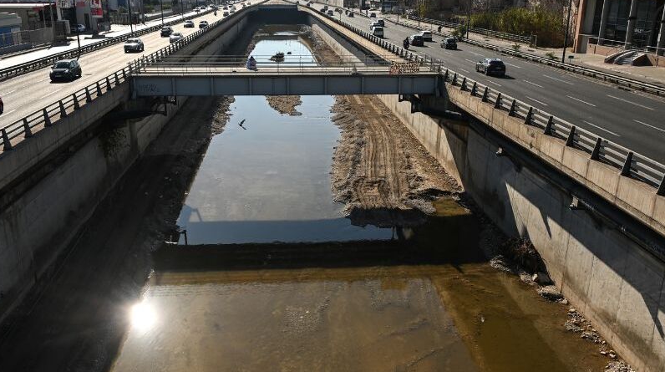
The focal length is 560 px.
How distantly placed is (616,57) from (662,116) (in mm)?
30934

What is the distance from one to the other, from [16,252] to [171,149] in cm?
2576

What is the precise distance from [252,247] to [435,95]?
17770 millimetres

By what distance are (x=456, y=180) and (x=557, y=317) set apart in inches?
692

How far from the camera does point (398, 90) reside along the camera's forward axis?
3934 cm

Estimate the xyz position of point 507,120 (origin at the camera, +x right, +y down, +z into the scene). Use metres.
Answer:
(9.15, -3.41, 29.82)

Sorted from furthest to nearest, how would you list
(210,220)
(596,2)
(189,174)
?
(596,2)
(189,174)
(210,220)

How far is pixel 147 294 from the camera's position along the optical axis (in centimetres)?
2616

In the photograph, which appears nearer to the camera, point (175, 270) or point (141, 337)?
point (141, 337)

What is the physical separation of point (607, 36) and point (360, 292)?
56.0 meters

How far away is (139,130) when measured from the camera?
45.3 metres

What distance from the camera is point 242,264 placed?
29.4m

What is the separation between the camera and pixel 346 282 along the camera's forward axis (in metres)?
27.8

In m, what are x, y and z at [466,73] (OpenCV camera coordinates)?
(11.83, -9.97, 50.26)

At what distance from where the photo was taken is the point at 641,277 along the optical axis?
2024 centimetres

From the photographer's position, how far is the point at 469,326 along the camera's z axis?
79.1 ft

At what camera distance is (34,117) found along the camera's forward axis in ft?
95.8

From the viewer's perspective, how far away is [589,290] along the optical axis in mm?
23653

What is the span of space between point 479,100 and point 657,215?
636 inches

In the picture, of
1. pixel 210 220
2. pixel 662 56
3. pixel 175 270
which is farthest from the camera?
pixel 662 56

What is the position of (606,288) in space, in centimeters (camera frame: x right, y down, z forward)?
(1072, 403, 2241)

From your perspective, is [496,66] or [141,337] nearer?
[141,337]

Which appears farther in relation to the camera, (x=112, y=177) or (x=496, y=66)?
(x=496, y=66)
